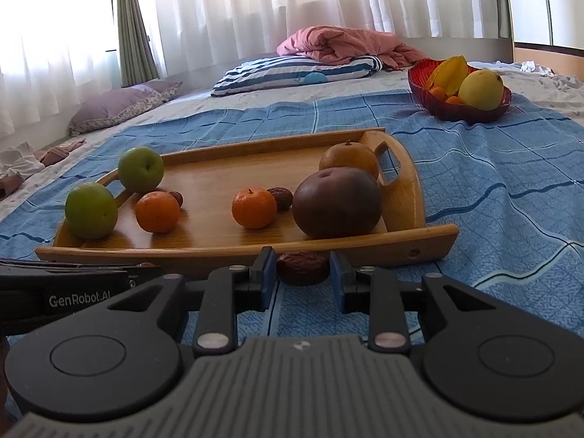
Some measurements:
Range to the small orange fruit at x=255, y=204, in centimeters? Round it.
24

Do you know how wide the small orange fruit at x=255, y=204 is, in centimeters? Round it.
4

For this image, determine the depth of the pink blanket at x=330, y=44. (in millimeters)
1127

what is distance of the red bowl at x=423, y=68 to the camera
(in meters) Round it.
0.58

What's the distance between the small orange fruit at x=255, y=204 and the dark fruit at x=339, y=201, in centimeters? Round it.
7

